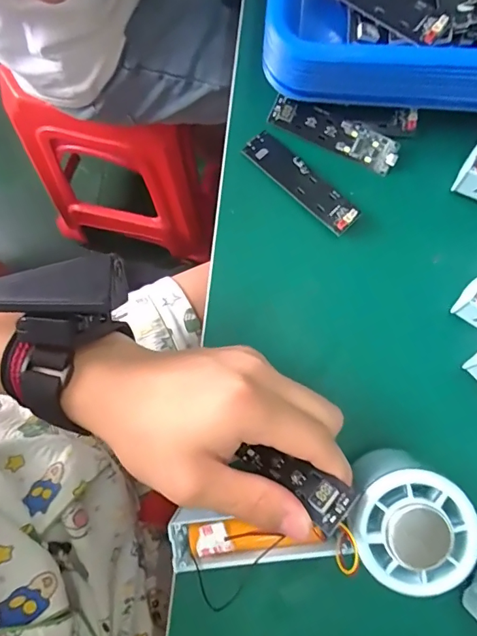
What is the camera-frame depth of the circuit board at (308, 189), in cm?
30.2
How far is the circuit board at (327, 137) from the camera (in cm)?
30.7
